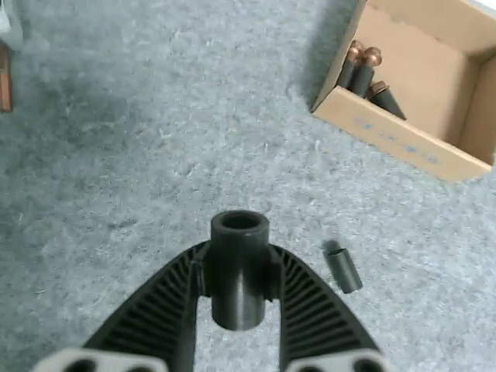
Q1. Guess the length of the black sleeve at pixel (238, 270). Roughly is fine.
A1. about 0.04m

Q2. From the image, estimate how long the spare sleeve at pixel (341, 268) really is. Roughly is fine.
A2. about 0.05m

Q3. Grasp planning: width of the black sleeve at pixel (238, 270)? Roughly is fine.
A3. about 0.03m

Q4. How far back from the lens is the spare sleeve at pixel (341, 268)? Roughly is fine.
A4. about 0.29m

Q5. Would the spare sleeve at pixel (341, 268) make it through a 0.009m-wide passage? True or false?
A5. false

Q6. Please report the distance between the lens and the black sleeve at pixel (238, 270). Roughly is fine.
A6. about 0.11m

